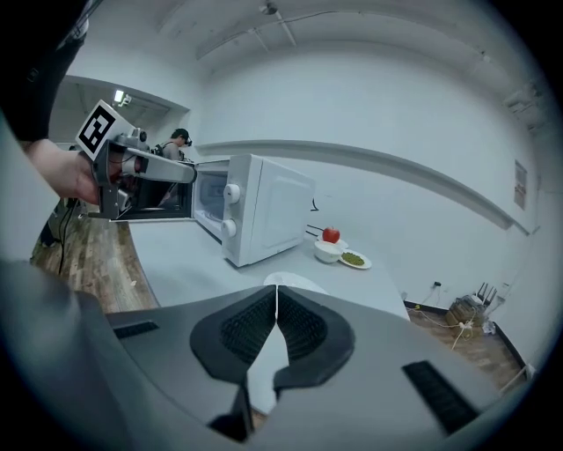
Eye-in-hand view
Query: Pixel <372, 189> is it farther from camera than pixel <182, 174>?
Result: Yes.
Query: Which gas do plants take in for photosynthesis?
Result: Carbon dioxide
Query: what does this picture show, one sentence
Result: A wide-angle view from a gripper of a white table with an open microwave and some dishes, in a white-walled room.
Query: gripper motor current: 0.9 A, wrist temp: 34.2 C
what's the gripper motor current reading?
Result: 0.9 A
Query: What is the distance between the camera and pixel <379, 202>? [centimetres] Round it. Just the number.
Result: 112
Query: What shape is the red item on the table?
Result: Round
Query: Quick one: depth of the plate @ <296, 281>? [centimetres] Round it. Just the number.
Result: 28
Query: Does the camera see pixel <212, 195> at a greater distance than pixel <297, 140>?
Result: No.
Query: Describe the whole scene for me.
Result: A white microwave with its door open sits on a white table, with a bowl, a red round item and a plate of something green beside it. A hand on the left holds a device with a black and white marker on it, and a person stands in the background. The room has white walls and a wood-look floor.
